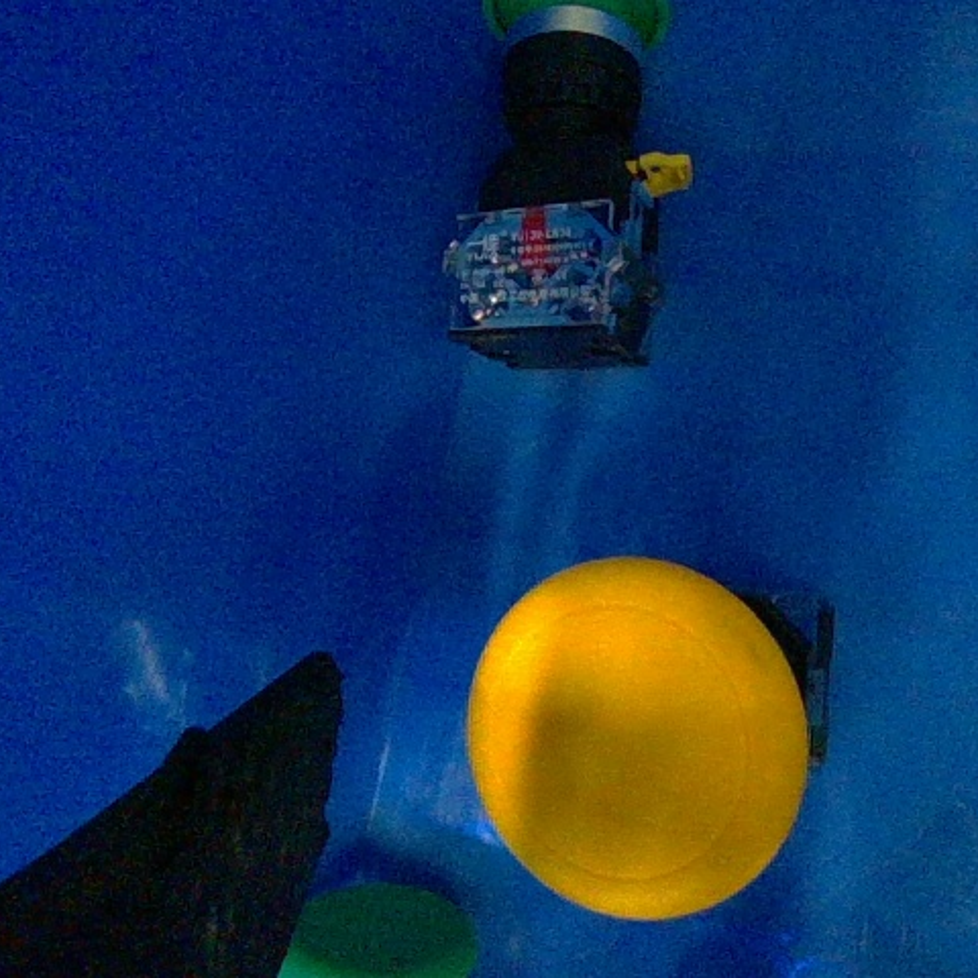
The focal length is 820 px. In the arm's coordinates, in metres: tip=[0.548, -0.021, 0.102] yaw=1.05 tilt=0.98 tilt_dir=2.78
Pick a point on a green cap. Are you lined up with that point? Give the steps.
Green cap: at (379, 932)
Going straight down, the gripper lands at: (664, 669)
Offset right in the picture ≈ -0.063 m
Offset up in the picture ≈ -0.034 m
Picture right, in the arm's axes = (cos(yaw), sin(yaw)) = (cos(1.05), sin(1.05)) = (0.498, 0.867)
Picture up, in the arm's axes = (-sin(yaw), cos(yaw)) = (-0.867, 0.498)
Move = offset right · picture right + offset up · picture up = -0.063 · (0.498, 0.867) + (-0.034) · (-0.867, 0.498) = (-0.002, -0.072) m
Goal = tip + move = (0.548, -0.021) + (-0.002, -0.072) = (0.546, -0.093) m
Length of the move = √((-0.002)² + (-0.072)²) = 0.072 m
Lined up (within 0.02 m)? 0.072 ≥ 0.02, so no
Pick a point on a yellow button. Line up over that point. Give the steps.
Yellow button: at (640, 736)
Going straight down, the gripper lands at: (664, 669)
Offset right in the picture ≈ -0.001 m
Offset up in the picture ≈ -0.010 m
Picture right, in the arm's axes = (cos(yaw), sin(yaw)) = (cos(1.05), sin(1.05)) = (0.498, 0.867)
Picture up, in the arm's axes = (-sin(yaw), cos(yaw)) = (-0.867, 0.498)
Move = offset right · picture right + offset up · picture up = -0.001 · (0.498, 0.867) + (-0.010) · (-0.867, 0.498) = (0.008, -0.006) m
Goal = tip + move = (0.548, -0.021) + (0.008, -0.006) = (0.556, -0.027) m
Length of the move = √(0.008² + (-0.006)²) = 0.010 m
Already lined up (within 0.02 m)? 0.010 < 0.02, so yes
